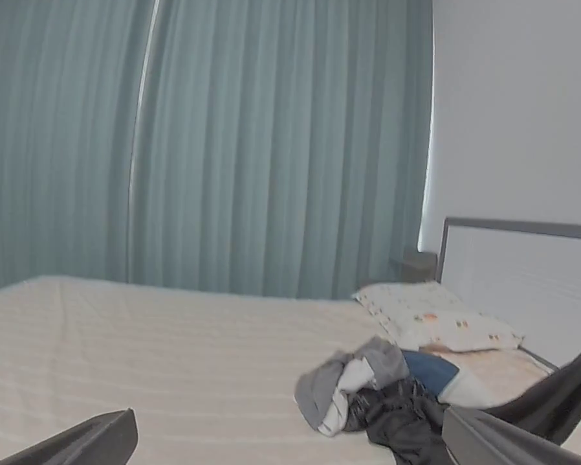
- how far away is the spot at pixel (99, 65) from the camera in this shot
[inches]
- 68 inches
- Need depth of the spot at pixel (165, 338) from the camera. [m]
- 0.95 meters
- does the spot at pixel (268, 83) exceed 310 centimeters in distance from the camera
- no
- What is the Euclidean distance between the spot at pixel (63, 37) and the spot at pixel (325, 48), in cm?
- 162 centimeters
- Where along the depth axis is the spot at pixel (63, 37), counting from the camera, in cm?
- 168 centimeters
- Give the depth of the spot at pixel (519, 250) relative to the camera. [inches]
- 42 inches
